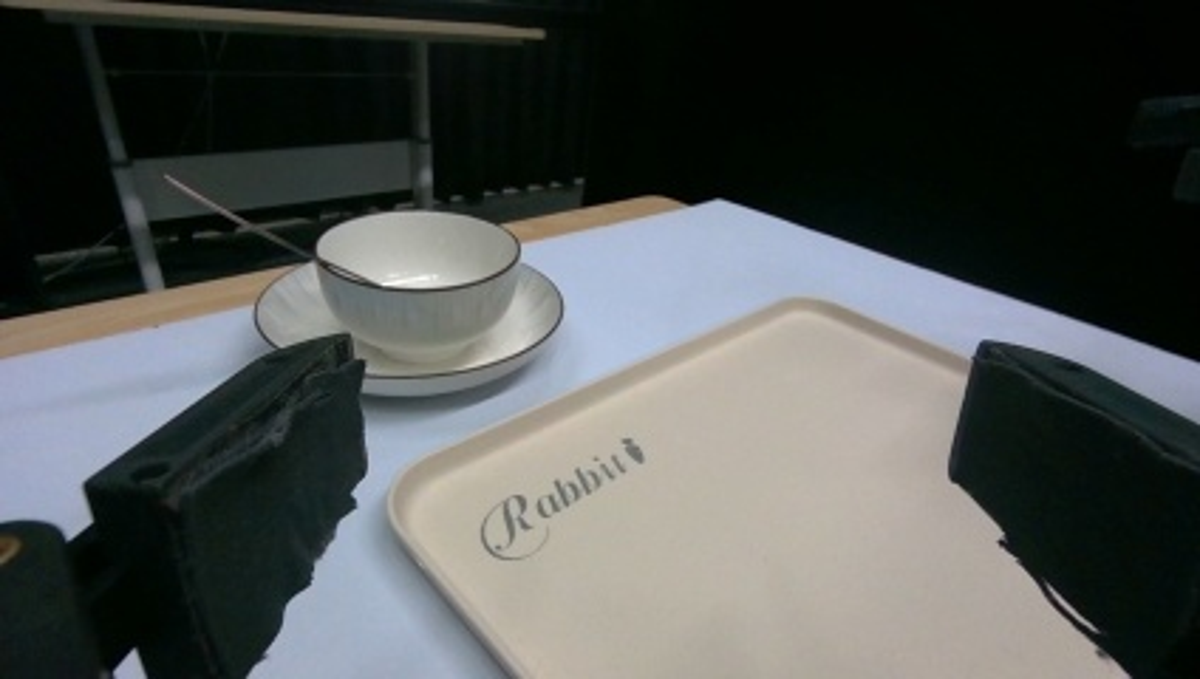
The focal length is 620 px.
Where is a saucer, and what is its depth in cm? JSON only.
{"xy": [292, 318], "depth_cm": 37.3}
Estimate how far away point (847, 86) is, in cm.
105.6
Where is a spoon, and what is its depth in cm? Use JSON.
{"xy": [185, 190], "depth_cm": 152.2}
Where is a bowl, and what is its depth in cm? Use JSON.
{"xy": [434, 261], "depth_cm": 39.5}
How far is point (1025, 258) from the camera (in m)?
0.866
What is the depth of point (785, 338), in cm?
45.3
